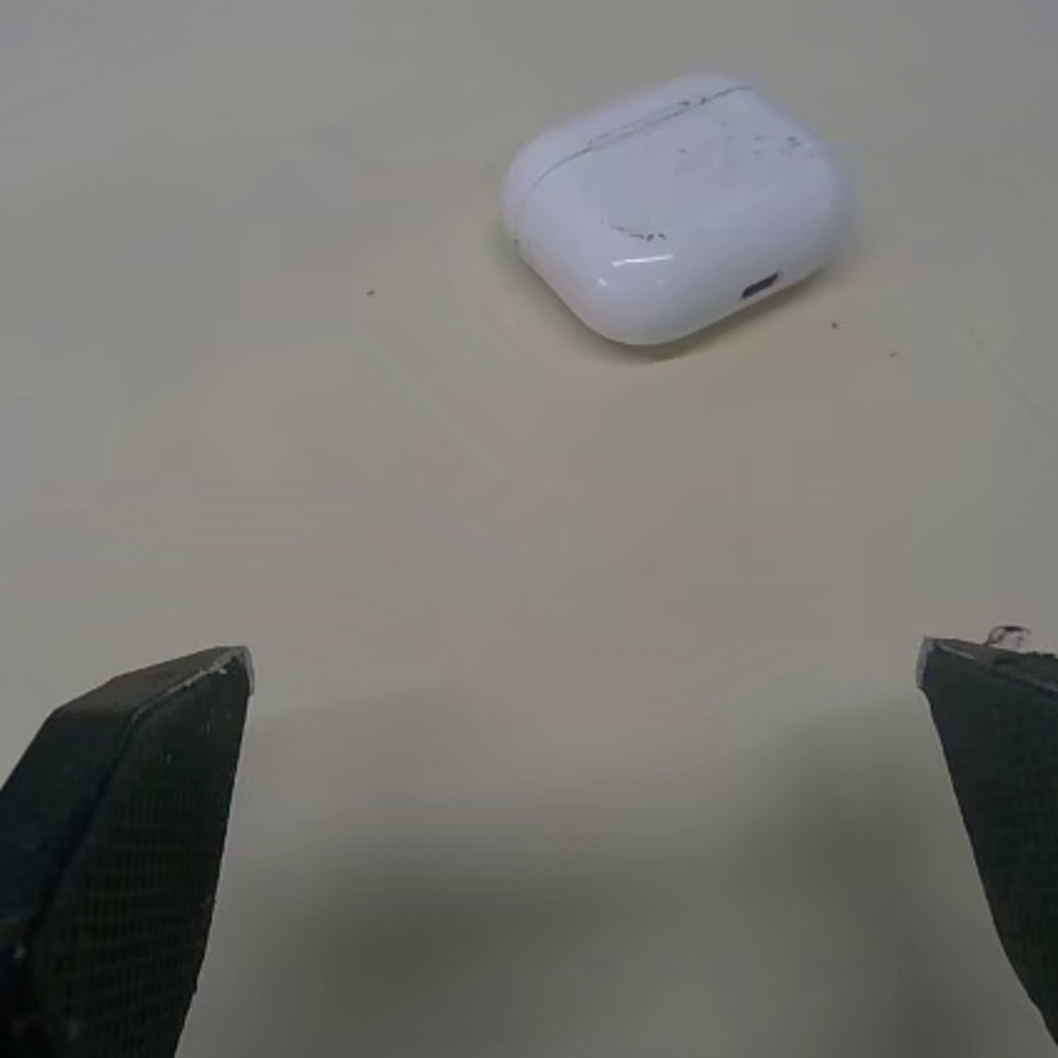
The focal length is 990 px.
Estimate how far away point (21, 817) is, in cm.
6.4
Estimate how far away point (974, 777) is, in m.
0.089
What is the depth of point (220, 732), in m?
0.091
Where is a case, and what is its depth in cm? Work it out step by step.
Pixel: (682, 200)
Opposite edges: (534, 274), (816, 140)
Size in pixels = √((816 − 534)² + (274 − 140)²) = 312 px
Real size ≈ 4.9 cm
Distance from the camera = focal length × real size / size in pixels = 990 × 4.9 / 312 = 15.5 cm
